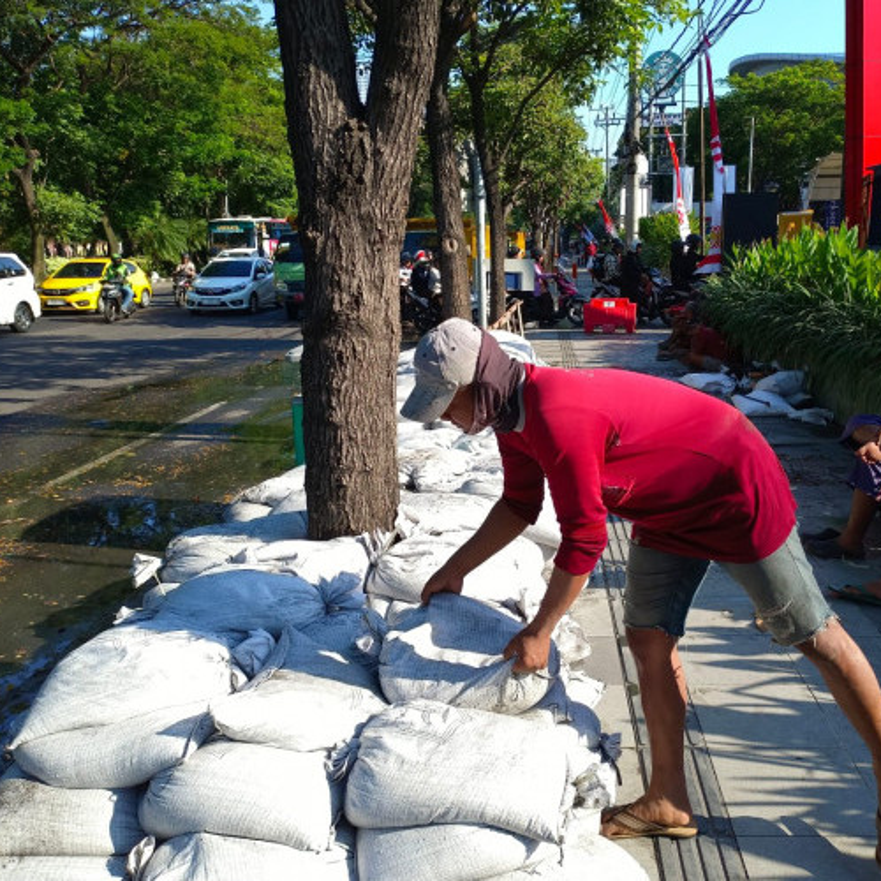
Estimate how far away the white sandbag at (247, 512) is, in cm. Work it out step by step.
Endpoints: (223, 513), (270, 509)
Real size: about 26.4 cm
Size in pixels = sqrt((270 - 223)^2 + (513 - 509)^2) = 47 px
Focal length: about 930 px
Distance from the camera = focal length * real size / size in pixels = 930 * 26.4 / 47 = 522.4 cm
